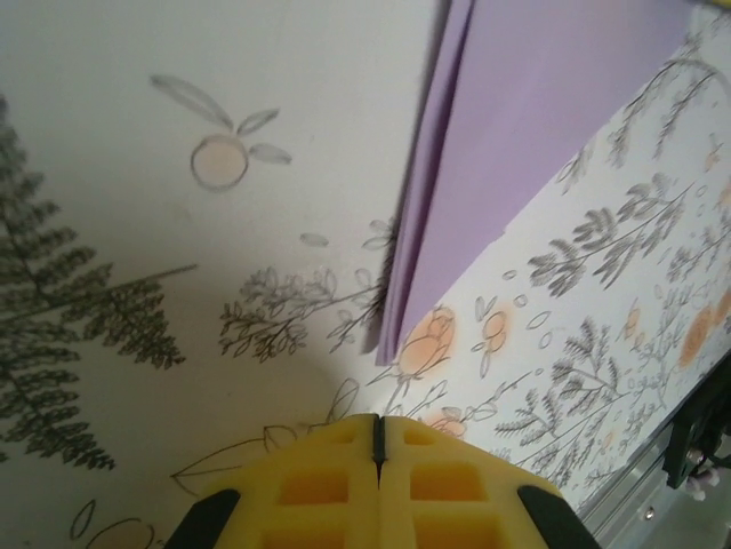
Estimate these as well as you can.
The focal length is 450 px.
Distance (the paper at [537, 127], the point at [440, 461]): 82 mm
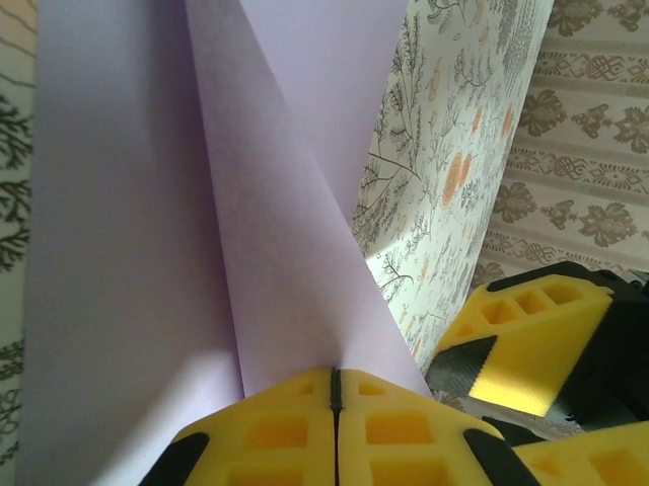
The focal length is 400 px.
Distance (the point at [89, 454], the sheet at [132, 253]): 39 mm
